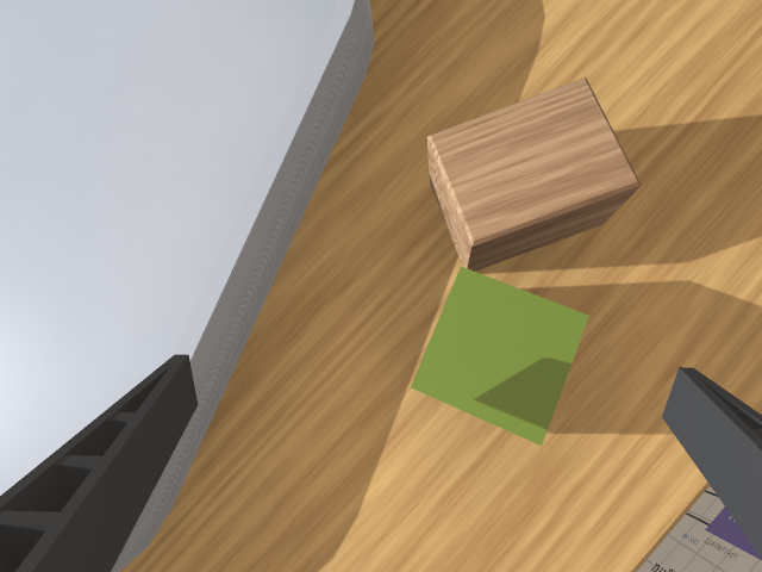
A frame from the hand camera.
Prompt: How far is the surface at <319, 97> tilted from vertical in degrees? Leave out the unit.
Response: 1

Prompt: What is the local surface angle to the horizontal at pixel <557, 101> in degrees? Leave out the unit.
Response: 0

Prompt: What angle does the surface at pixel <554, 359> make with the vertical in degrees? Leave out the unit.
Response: 90

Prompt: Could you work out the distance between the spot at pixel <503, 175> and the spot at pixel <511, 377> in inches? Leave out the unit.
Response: 2.2

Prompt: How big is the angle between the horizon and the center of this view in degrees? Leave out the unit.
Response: 76

